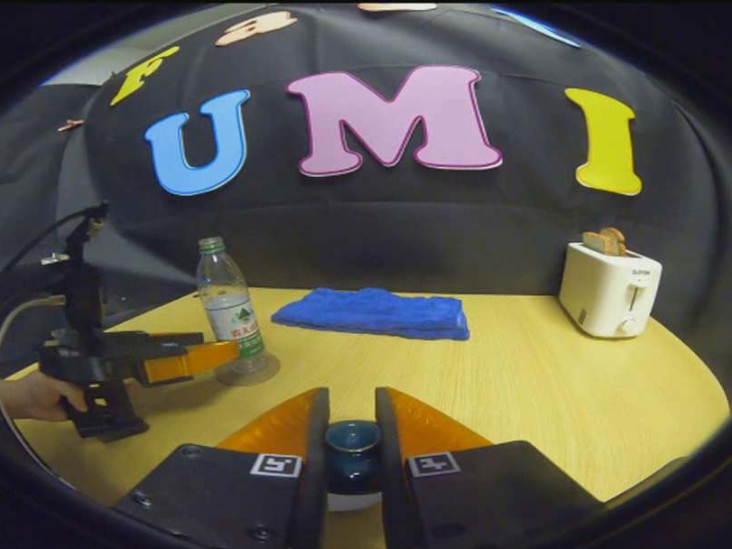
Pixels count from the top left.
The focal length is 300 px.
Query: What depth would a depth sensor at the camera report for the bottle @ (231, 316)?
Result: 324 millimeters
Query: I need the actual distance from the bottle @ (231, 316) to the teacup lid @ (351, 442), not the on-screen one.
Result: 281 millimeters
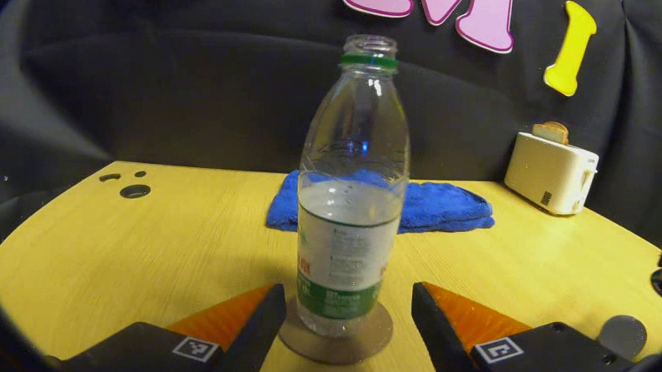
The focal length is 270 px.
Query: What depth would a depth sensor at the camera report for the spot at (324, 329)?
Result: 178 millimeters
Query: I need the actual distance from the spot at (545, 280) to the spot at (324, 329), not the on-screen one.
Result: 284 millimeters
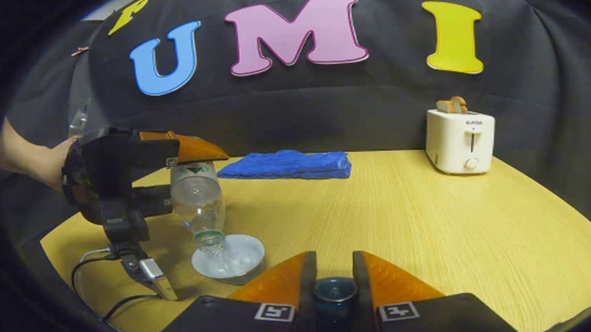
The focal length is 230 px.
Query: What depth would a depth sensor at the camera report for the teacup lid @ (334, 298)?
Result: 91 millimeters
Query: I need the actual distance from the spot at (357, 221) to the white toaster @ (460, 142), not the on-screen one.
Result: 297 millimeters
